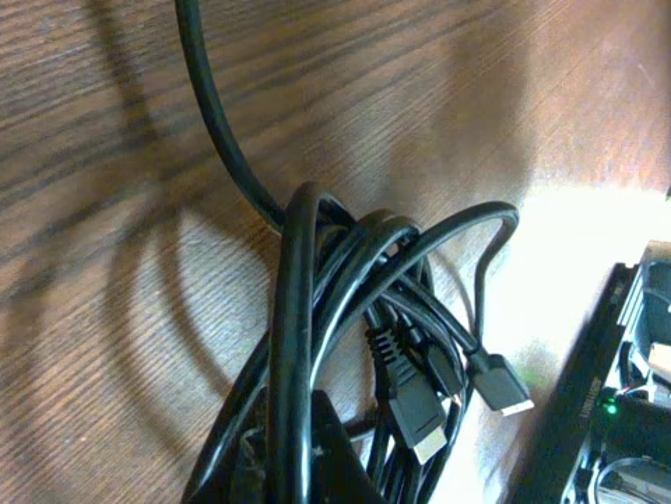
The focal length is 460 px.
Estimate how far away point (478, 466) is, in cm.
29.4
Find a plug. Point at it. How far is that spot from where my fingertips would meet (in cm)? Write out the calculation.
Where the fingertips would meet: at (297, 414), depth: about 9.5 cm
Plug: at (404, 391), depth: about 16.1 cm
Ahead = object depth - fingertip depth = 16.1 - 9.5 = 6.6 cm
Right of the fingertips: about 3.7 cm
Down from the fingertips: about 1.5 cm
Total distance = sqrt(ahead^2 + right^2 + down^2) = sqrt(6.6^2 + 3.7^2 + 1.5^2) = 7.7 cm
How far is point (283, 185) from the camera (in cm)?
16.1
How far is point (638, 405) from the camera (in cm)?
36.8
